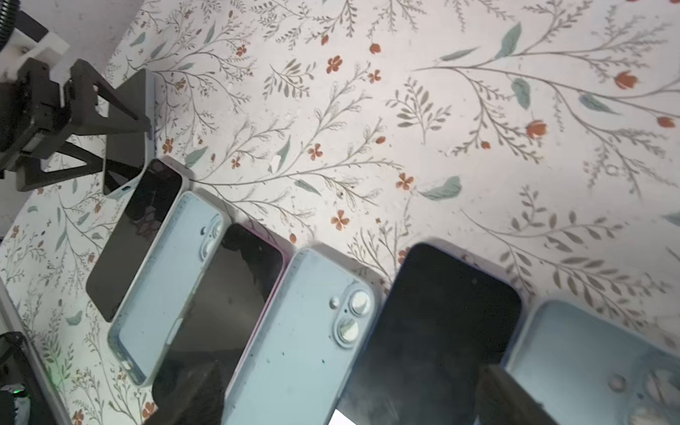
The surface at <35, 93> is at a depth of 29 cm.
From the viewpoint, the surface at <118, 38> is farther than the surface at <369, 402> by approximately 35 cm.
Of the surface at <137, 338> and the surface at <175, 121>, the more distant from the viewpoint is the surface at <175, 121>.
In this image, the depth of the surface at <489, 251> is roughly 20 cm.
